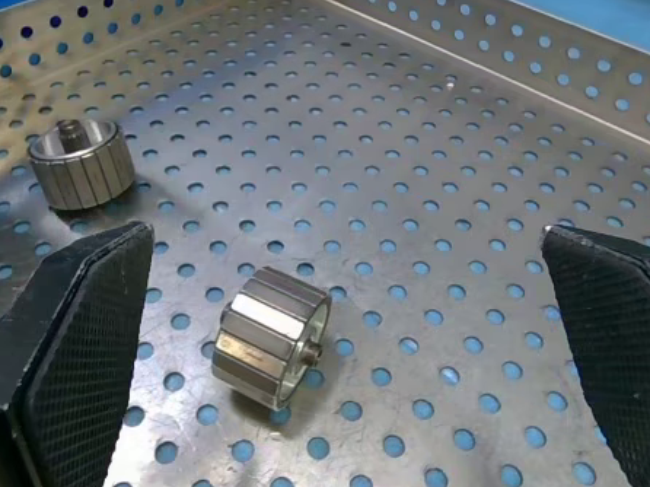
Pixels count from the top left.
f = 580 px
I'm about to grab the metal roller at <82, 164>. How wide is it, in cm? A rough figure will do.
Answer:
roughly 3 cm
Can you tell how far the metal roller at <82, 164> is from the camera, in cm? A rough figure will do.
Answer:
Estimated at 21 cm.
